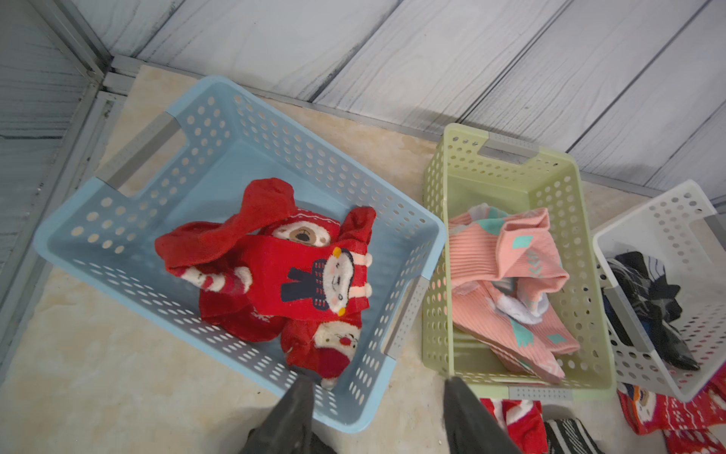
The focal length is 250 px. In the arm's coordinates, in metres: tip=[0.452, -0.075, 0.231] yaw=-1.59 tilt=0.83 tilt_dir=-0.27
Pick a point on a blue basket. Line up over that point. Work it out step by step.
Blue basket: at (129, 220)
Spot straight below the gripper: (325, 351)
Gap right in the image ≈ -0.196 m
Gap up in the image ≈ 0.116 m
Image right, in the arm's axes = (cos(yaw), sin(yaw)) = (cos(-1.59), sin(-1.59)) = (-0.019, -1.000)
Image up, in the arm's axes = (-sin(yaw), cos(yaw)) = (1.000, -0.019)
Move = gap right × image right + gap up × image up = -0.196 × (-0.019, -1.000) + 0.116 × (1.000, -0.019) = (0.120, 0.194) m
New position = tip + move = (0.452, -0.075) + (0.120, 0.194) = (0.572, 0.119) m
Distance to move = √(0.120² + 0.194²) = 0.228 m
Already lined up (within 0.02 m)? 0.228 ≥ 0.02, so no
